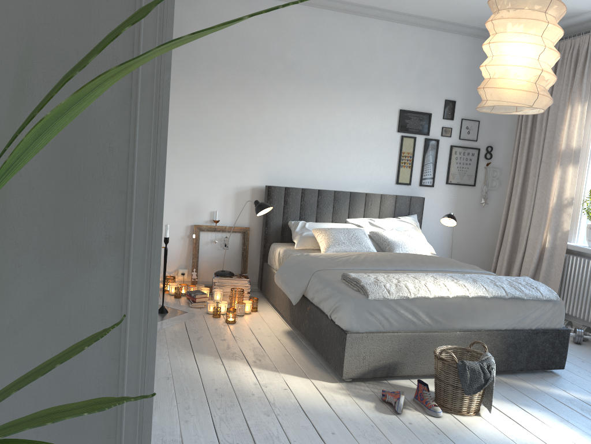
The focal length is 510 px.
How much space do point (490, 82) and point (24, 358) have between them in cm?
214

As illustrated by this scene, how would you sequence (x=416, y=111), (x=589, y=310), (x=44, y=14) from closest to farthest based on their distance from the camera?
(x=44, y=14), (x=589, y=310), (x=416, y=111)

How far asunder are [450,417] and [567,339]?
50.2 inches

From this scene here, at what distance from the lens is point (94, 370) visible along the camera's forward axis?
3.49 ft

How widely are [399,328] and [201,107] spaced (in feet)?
9.07

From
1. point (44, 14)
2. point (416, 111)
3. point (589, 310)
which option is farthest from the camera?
point (416, 111)

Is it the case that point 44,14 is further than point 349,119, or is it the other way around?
point 349,119

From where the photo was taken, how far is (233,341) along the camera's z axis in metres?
3.58

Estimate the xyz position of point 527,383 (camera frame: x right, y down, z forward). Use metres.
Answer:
(1.48, 0.97, 3.28)

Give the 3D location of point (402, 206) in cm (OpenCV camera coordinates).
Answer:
(109, -26, 522)

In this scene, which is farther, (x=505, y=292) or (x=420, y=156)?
(x=420, y=156)

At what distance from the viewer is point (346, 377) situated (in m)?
3.00

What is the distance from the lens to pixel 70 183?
1.00m

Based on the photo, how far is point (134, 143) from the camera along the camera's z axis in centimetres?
102

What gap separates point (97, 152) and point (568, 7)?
4.77 m

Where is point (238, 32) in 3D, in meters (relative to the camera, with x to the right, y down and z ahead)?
(-0.52, -1.81, 4.66)

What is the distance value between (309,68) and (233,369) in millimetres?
3046

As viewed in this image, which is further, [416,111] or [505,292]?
[416,111]

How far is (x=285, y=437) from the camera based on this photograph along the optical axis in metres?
2.37

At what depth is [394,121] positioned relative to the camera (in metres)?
5.25

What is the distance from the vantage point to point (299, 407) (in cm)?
268

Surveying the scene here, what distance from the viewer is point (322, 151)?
16.6 ft

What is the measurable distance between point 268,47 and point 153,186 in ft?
13.3
